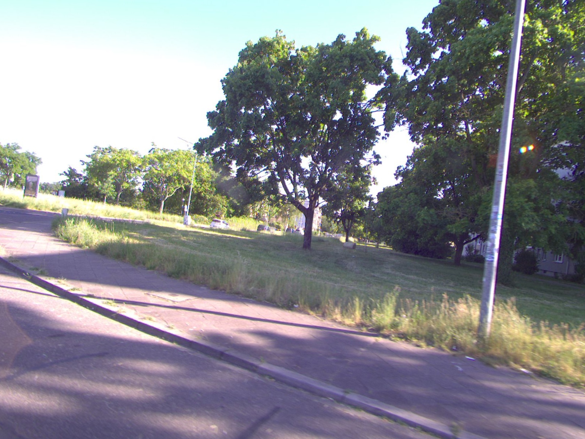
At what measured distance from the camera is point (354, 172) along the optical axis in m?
22.9

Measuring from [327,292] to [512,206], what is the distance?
28.1 ft

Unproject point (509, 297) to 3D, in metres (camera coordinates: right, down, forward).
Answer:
(8.41, 2.88, 13.52)

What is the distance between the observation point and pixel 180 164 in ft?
189

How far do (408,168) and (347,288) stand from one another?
3207cm

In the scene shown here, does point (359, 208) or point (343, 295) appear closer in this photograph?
point (343, 295)

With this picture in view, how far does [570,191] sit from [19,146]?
232 feet

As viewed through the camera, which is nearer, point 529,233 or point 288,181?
point 529,233

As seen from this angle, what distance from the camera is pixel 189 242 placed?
16.8 m

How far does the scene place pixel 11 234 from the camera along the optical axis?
42.7 ft

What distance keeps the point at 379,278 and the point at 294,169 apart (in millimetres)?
11655

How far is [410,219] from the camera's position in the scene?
682 inches

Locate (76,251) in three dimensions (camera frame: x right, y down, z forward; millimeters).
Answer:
(-6296, 894, 10827)

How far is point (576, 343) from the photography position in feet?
18.2

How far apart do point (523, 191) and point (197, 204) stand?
201ft

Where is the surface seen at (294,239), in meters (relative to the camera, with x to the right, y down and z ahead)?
(0.30, 2.13, 38.83)

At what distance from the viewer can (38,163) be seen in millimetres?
60779

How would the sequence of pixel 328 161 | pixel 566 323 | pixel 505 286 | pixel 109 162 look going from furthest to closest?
pixel 109 162 → pixel 328 161 → pixel 505 286 → pixel 566 323

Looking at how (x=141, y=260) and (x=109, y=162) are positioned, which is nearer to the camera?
(x=141, y=260)

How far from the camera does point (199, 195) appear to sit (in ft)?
226

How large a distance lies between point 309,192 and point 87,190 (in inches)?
2012

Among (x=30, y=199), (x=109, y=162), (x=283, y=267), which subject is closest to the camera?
(x=283, y=267)

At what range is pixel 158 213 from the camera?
60142 mm
